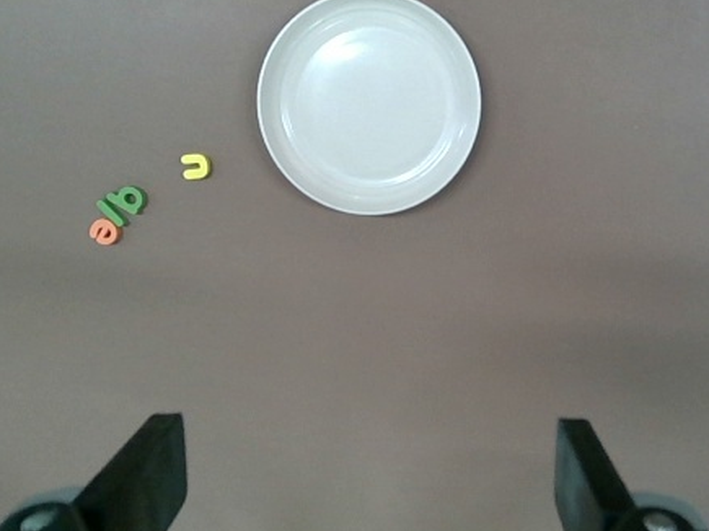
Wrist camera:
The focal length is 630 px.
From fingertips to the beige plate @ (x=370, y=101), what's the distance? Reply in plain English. Straight-line range from the fingertips to the beige plate: 44.4 centimeters.
